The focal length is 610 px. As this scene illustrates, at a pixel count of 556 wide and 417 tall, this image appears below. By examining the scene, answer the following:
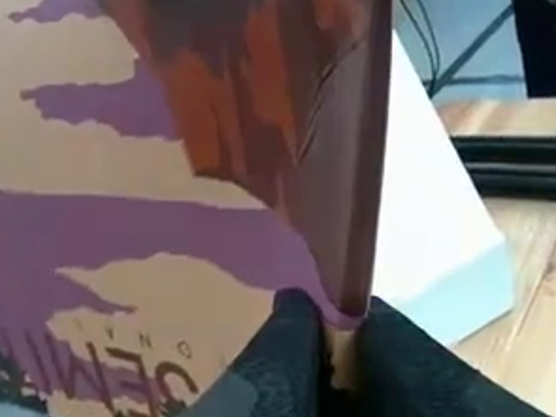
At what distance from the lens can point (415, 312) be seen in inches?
15.45

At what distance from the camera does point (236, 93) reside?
0.342ft

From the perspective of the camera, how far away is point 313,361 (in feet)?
0.261

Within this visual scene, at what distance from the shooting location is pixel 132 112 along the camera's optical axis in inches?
4.68

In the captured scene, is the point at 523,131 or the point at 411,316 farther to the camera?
the point at 523,131

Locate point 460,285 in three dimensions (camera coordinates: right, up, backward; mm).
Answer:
(120, -51, -398)

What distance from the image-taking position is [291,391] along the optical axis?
0.226ft

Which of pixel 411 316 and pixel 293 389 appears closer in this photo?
pixel 293 389

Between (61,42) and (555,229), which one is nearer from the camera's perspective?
(61,42)

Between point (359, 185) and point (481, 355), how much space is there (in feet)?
1.162

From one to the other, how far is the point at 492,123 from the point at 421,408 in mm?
653

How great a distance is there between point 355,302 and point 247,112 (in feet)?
0.121

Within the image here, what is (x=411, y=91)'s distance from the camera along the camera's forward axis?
1.333ft

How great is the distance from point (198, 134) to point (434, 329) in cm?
32.5

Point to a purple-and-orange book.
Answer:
(127,195)

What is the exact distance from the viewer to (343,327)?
93mm

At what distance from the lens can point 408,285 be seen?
39.2 cm

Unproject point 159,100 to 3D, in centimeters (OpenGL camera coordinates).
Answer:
(-2.2, 2.0, -11.4)
